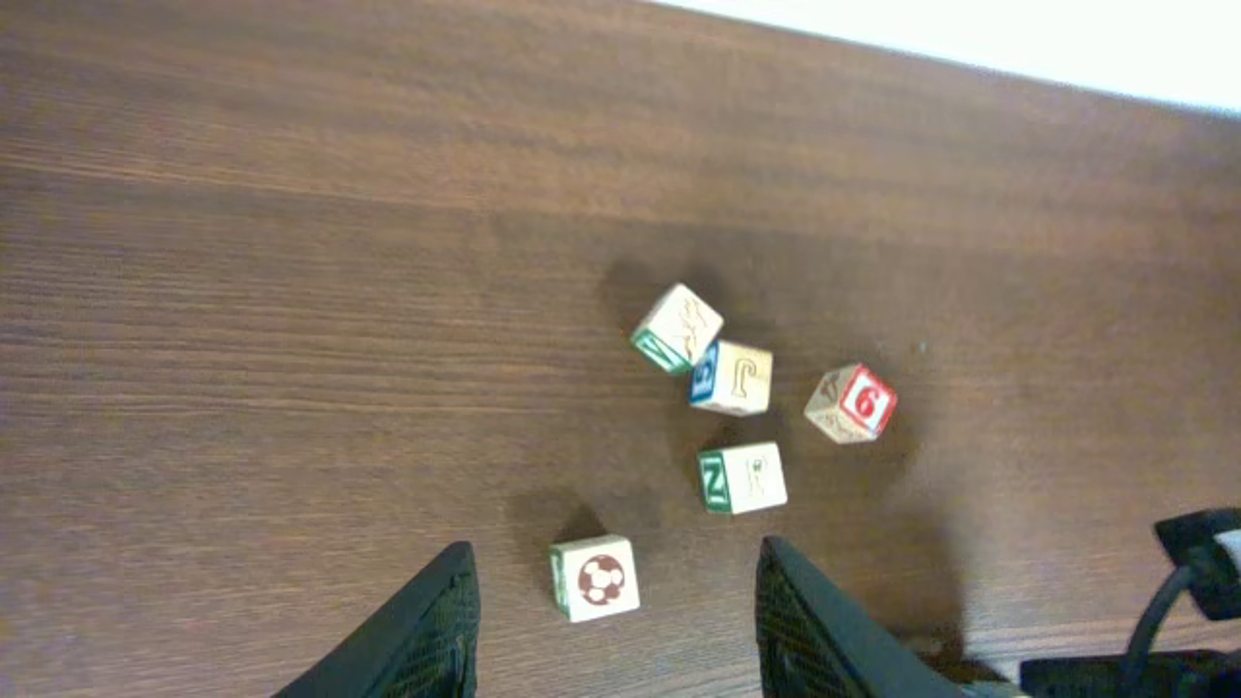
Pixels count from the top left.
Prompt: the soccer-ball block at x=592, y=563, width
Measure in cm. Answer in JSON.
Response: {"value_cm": 3.5}

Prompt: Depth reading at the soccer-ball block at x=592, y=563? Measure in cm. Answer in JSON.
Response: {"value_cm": 27.2}

